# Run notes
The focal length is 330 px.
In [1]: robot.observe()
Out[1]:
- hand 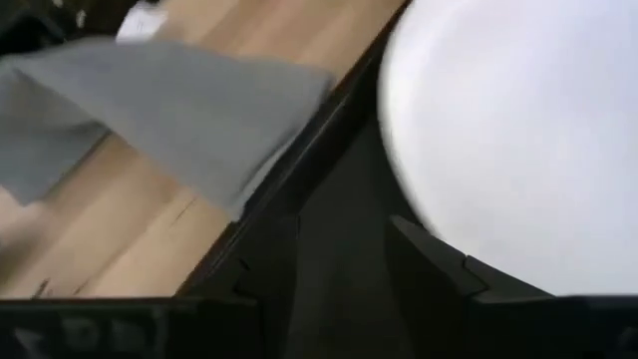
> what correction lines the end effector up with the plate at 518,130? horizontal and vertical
I'd say 4.2 inches right and 0.7 inches up.
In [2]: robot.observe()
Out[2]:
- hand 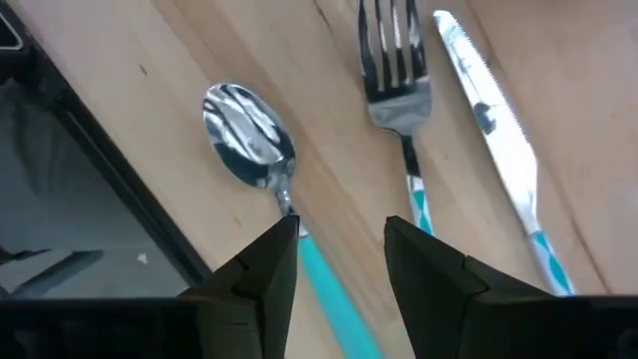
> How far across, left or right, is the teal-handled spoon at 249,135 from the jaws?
Around 1.7 inches left.
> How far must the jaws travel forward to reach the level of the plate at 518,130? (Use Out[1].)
3.4 inches more.
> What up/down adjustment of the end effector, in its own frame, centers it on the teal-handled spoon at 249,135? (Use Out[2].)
Nudge it 0.8 inches up.
